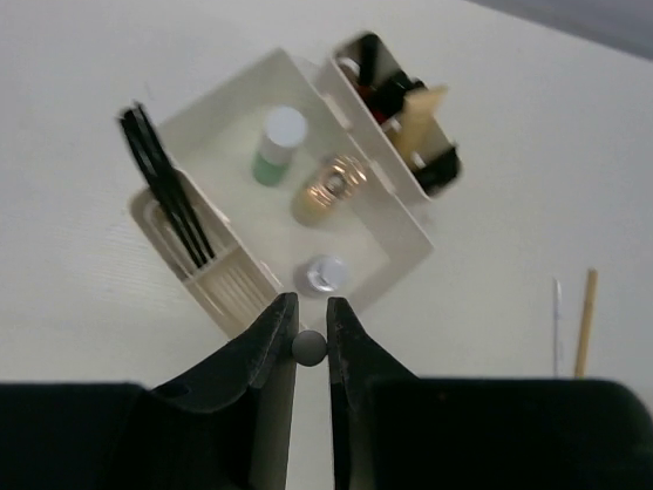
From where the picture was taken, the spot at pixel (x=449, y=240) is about 47.0 cm away.
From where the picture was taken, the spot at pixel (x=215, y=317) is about 28.9 cm away.
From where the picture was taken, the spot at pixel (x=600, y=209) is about 51.6 cm away.
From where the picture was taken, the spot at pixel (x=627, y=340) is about 50.3 cm away.
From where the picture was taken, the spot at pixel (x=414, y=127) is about 32.4 cm away.
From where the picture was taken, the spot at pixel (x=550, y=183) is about 50.5 cm away.
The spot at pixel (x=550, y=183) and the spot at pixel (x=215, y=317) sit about 40.2 cm from each other.
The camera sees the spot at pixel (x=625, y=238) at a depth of 51.9 cm.
